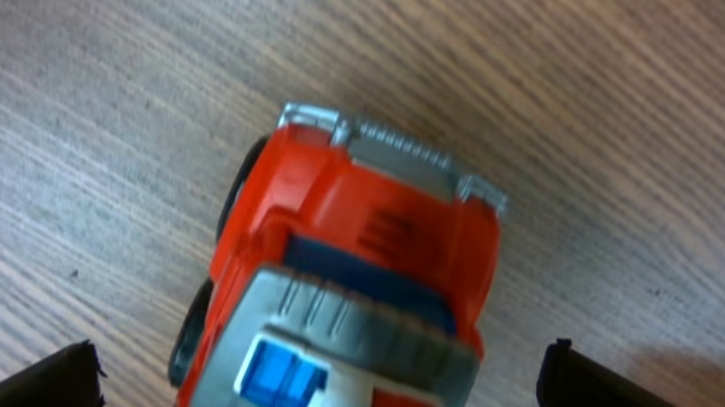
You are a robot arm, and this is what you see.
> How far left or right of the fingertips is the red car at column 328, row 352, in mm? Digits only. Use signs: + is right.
2
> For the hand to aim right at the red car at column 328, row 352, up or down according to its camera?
up
